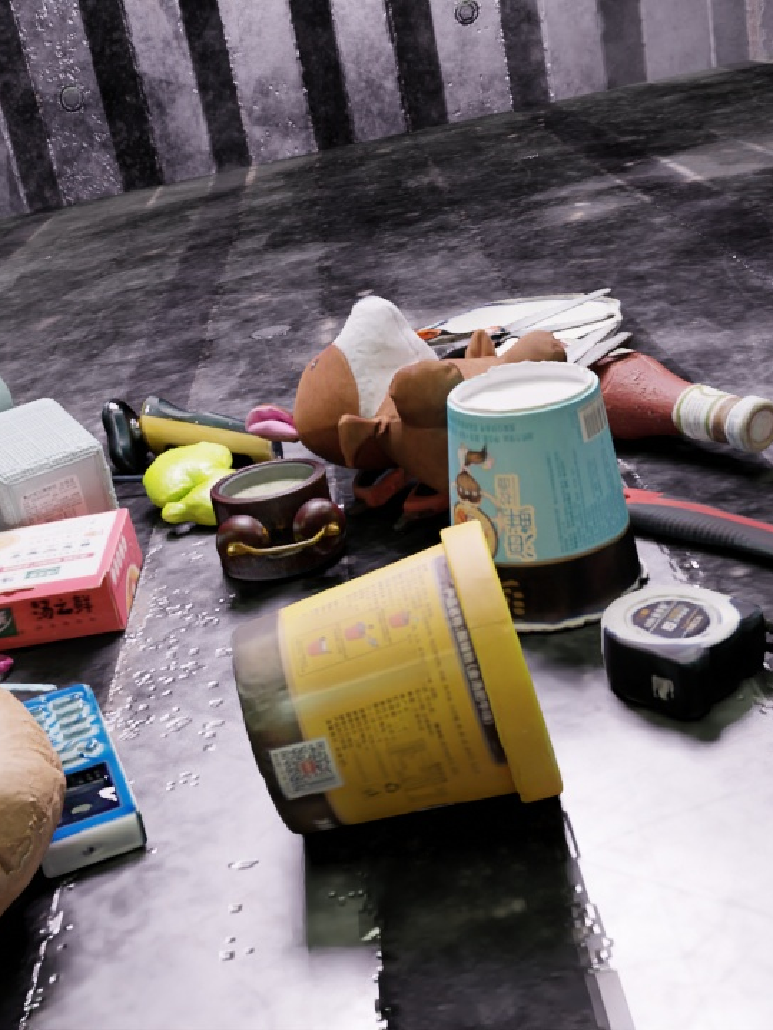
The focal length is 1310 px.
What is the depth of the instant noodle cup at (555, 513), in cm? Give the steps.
Edges: (508, 363), (564, 630)
Actual size parallel to the image plane: about 14.7 cm
Size in pixels = sqrt((564 - 508)^2 + (630 - 363)^2) = 273 px
Depth = focal length * actual size / size in pixels = 1310 * 14.7 / 273 = 70.5 cm
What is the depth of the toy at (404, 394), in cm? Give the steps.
Edges: (249, 428), (565, 352)
Actual size parallel to the image plane: about 20.5 cm
Size in pixels = sqrt((565 - 249)^2 + (428 - 352)^2) = 325 px
Depth = focal length * actual size / size in pixels = 1310 * 20.5 / 325 = 82.6 cm
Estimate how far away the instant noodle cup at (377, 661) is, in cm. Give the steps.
Edges: (448, 527), (534, 802)
Actual size parallel to the image plane: about 12.2 cm
Size in pixels = sqrt((534 - 448)^2 + (802 - 527)^2) = 288 px
Depth = focal length * actual size / size in pixels = 1310 * 12.2 / 288 = 55.5 cm
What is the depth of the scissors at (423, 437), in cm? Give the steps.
Edges: (357, 498), (626, 336)
Actual size parallel to the image plane: about 20.8 cm
Size in pixels = sqrt((626 - 357)^2 + (498 - 336)^2) = 314 px
Depth = focal length * actual size / size in pixels = 1310 * 20.8 / 314 = 86.8 cm
